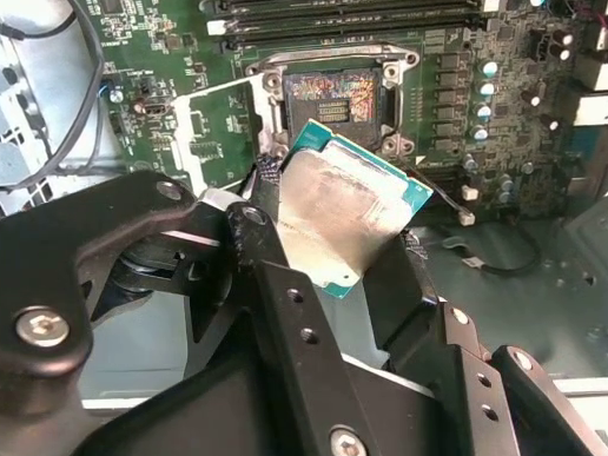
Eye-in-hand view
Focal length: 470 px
Distance (the cpu @ (338, 207), the spot at pixel (454, 215))	21 cm
estimated 3D distance, the spot at pixel (468, 40) to the spot at pixel (293, 400)	26 cm
sensor-to-cpu @ (338, 207) distance	14 cm
depth reading for the spot at pixel (410, 143)	31 cm
est. distance the spot at pixel (244, 5) to the spot at pixel (410, 143)	13 cm
the spot at pixel (576, 78) observed depth	28 cm
